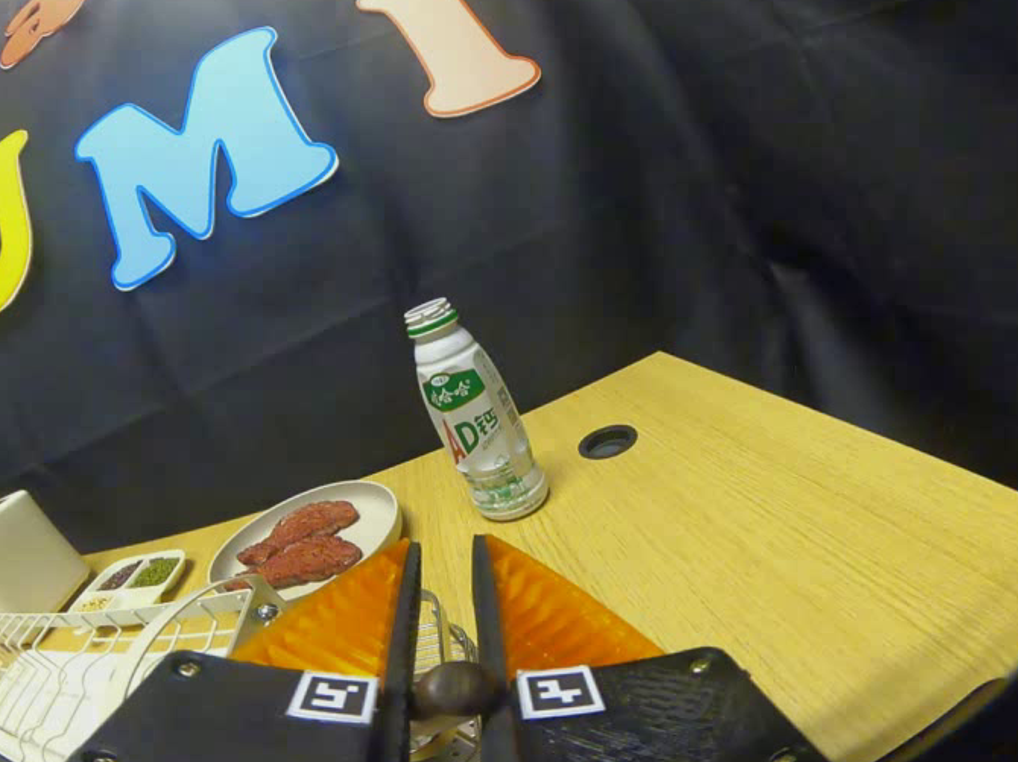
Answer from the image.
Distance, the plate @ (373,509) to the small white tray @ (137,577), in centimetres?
32 centimetres

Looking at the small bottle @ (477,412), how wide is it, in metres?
0.06 metres

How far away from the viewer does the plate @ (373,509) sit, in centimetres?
46 centimetres

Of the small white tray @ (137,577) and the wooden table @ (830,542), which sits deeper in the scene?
the small white tray

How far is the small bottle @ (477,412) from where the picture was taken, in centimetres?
34 centimetres

